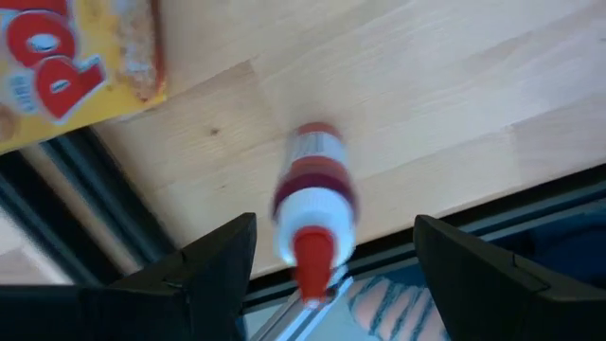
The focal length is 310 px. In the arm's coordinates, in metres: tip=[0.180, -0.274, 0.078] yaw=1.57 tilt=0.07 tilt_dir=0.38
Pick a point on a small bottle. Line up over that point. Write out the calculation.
Small bottle: at (312, 193)
Where the gripper would land: (334, 227)
Offset right in the image ≈ -0.007 m
Offset up in the image ≈ 0.016 m
Image right, in the arm's axes = (cos(yaw), sin(yaw)) = (cos(1.57), sin(1.57)) = (0.001, 1.000)
Image up, in the arm's axes = (-sin(yaw), cos(yaw)) = (-1.000, 0.001)
Move = offset right × image right + offset up × image up = -0.007 × (0.001, 1.000) + 0.016 × (-1.000, 0.001) = (-0.016, -0.007) m
New position = tip + move = (0.180, -0.274) + (-0.016, -0.007) = (0.164, -0.281) m
Length of the move = √((-0.016)² + (-0.007)²) = 0.017 m
Lined up to begin with (within 0.02 m)? 0.017 < 0.02, so yes
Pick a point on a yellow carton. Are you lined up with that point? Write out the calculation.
Yellow carton: at (65, 57)
Where the gripper would land: (334, 227)
Offset right in the image ≈ -0.092 m
Offset up in the image ≈ 0.057 m
Image right, in the arm's axes = (cos(yaw), sin(yaw)) = (cos(1.57), sin(1.57)) = (0.001, 1.000)
Image up, in the arm's axes = (-sin(yaw), cos(yaw)) = (-1.000, 0.001)
Move = offset right × image right + offset up × image up = -0.092 × (0.001, 1.000) + 0.057 × (-1.000, 0.001) = (-0.057, -0.092) m
New position = tip + move = (0.180, -0.274) + (-0.057, -0.092) = (0.123, -0.366) m
Length of the move = √((-0.057)² + (-0.092)²) = 0.108 m
Lined up (within 0.02 m)? 0.108 ≥ 0.02, so no
